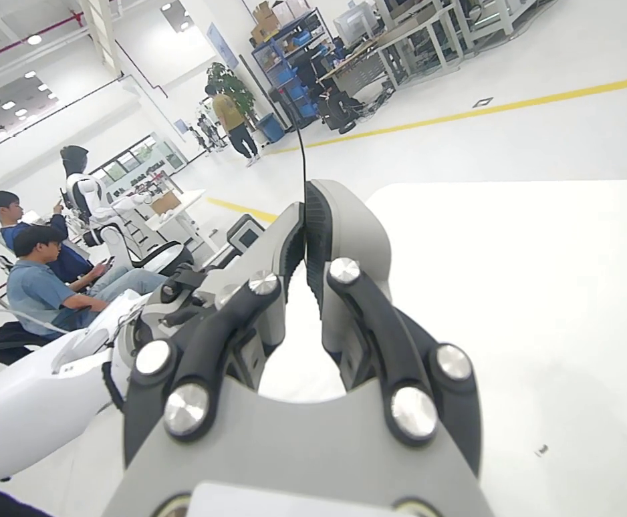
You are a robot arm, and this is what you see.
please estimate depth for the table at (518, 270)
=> 0.42 metres
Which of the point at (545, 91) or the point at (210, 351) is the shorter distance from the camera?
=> The point at (210, 351)
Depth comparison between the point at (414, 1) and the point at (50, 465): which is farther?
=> The point at (414, 1)
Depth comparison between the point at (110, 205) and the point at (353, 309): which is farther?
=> The point at (110, 205)
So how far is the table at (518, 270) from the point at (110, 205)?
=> 2.95 metres
